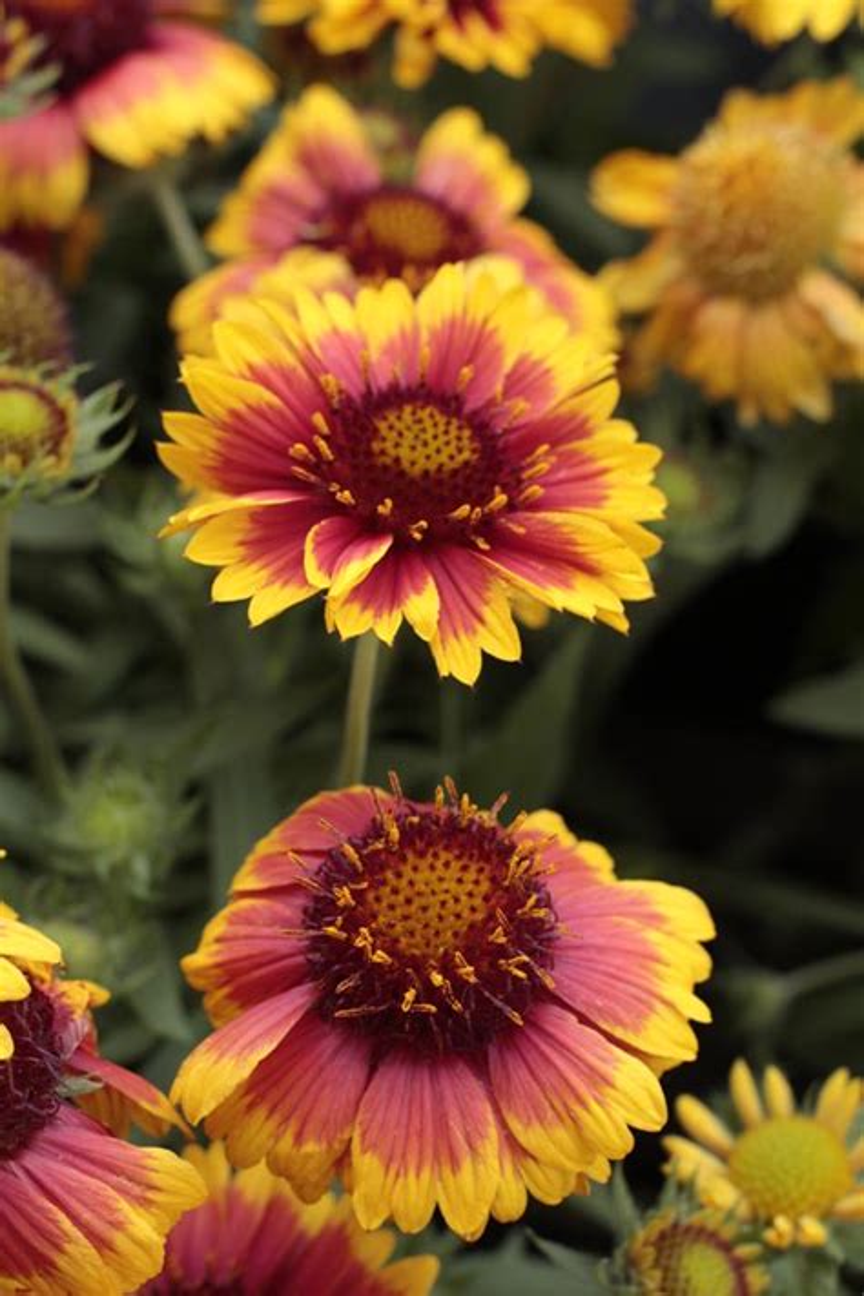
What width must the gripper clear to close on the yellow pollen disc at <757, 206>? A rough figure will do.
3cm
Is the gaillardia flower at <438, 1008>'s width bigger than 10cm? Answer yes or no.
No
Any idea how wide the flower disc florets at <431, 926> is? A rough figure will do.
3cm
